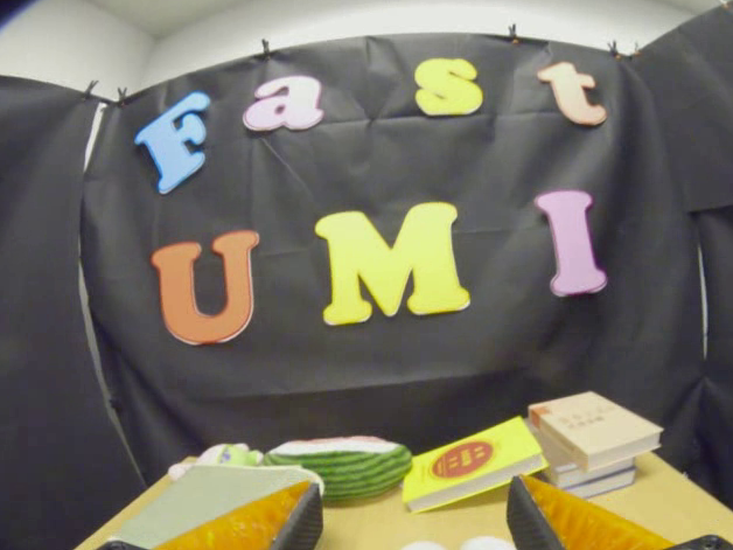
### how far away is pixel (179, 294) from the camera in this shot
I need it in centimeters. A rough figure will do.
97

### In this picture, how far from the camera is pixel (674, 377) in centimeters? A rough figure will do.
78

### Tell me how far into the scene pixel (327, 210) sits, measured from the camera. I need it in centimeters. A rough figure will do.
94

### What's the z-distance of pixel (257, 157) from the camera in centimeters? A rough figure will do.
97

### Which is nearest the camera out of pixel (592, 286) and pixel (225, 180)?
pixel (592, 286)

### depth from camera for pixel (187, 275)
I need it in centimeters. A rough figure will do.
97

